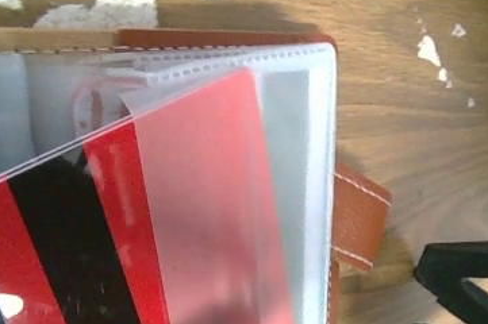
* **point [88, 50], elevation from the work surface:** 0 centimeters
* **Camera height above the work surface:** 9 centimeters
